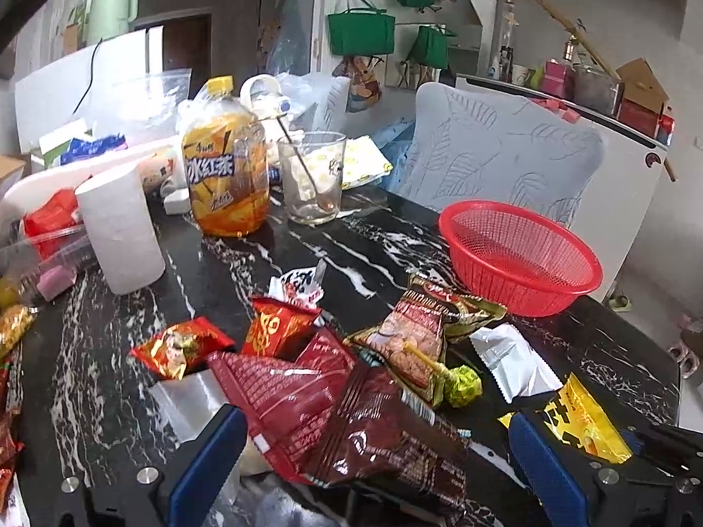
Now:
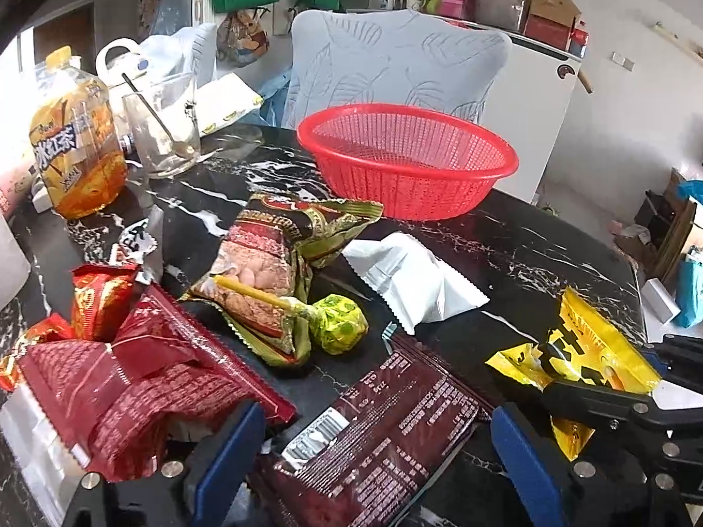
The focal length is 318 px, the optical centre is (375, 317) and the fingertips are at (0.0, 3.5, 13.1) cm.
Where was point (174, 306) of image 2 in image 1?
[346, 349]
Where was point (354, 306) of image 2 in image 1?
[477, 376]
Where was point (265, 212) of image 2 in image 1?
[428, 298]
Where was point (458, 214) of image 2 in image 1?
[550, 314]
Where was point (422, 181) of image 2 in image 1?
[532, 291]
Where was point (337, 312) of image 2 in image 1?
[466, 379]
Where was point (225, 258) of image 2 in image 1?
[395, 325]
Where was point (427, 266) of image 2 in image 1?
[526, 355]
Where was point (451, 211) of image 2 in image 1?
[546, 312]
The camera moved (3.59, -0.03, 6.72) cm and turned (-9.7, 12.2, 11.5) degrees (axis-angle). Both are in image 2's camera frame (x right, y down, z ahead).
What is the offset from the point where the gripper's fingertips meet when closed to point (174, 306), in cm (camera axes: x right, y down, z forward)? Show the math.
Match in image 1: (346, 349)
Lens distortion: too large to triangulate
Depth by eye ≈ 13.0 cm
Right of the camera ≈ -9.6 cm
Down from the camera ≈ -0.5 cm
From the fingertips = (right, down, depth) - fingertips = (-9.6, -0.5, 13.0) - (0.0, 3.5, 13.1) = (-9.6, -4.0, -0.1) cm
If I closed now, would that point be between the fingertips? no
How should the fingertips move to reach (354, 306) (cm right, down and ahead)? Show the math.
Match in image 1: (477, 376)
Lens distortion: too large to triangulate
Depth by eye ≈ 14.6 cm
Right of the camera = (x - centre x) × depth / focal length = (354 - 375) × 14.6 / 318 = -1.0 cm
Down from the camera = (y - centre y) × depth / focal length = (306 - 317) × 14.6 / 318 = -0.5 cm
From the fingertips = (right, down, depth) - fingertips = (-1.0, -0.5, 14.6) - (0.0, 3.5, 13.1) = (-1.0, -4.0, 1.5) cm
If I closed now, would that point be between the fingertips? no
